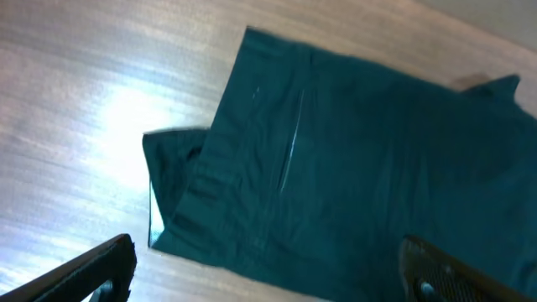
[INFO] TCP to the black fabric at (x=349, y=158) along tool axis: 24 centimeters
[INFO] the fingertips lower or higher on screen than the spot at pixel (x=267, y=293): Higher
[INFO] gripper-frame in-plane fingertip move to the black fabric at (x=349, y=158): Right 10 centimeters, down 9 centimeters
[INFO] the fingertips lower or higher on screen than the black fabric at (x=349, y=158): Lower
